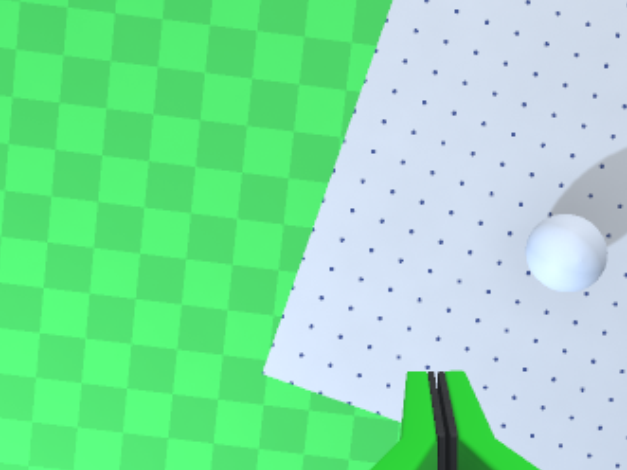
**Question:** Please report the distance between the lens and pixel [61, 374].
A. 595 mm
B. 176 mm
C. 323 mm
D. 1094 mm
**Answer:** C

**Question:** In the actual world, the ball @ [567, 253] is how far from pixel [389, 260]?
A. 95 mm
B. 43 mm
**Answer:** A

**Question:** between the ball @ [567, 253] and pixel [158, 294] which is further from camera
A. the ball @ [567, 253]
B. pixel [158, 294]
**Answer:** B

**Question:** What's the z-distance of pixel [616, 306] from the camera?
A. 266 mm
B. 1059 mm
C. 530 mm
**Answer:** A

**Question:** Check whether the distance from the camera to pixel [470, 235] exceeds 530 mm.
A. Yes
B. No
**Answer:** B

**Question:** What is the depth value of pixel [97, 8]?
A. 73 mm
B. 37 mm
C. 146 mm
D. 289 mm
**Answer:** D

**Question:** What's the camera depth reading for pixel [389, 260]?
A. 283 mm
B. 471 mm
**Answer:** A

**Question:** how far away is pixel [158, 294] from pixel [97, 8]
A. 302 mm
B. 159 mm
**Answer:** B

